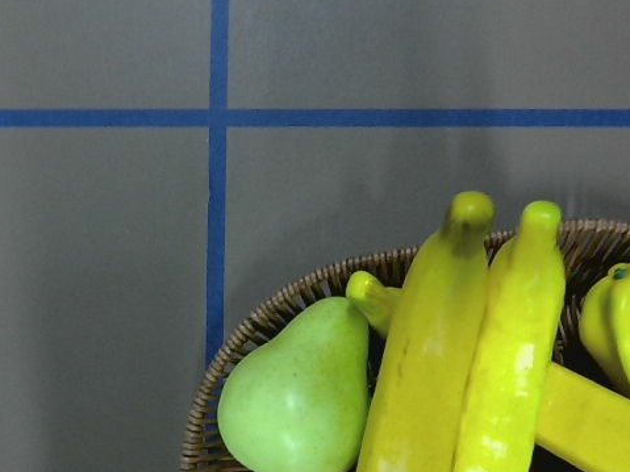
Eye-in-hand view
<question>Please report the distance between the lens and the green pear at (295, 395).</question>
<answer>26 centimetres</answer>
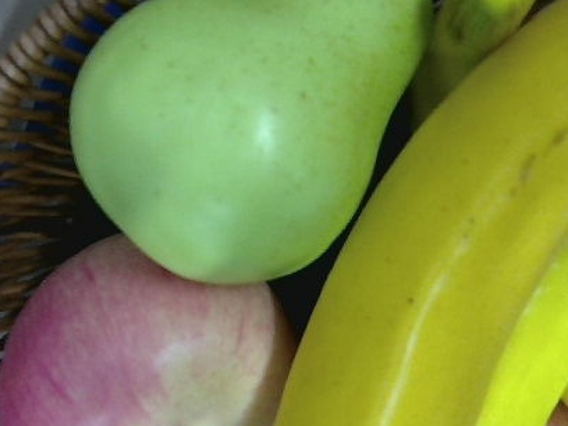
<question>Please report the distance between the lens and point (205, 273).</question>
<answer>14 centimetres</answer>
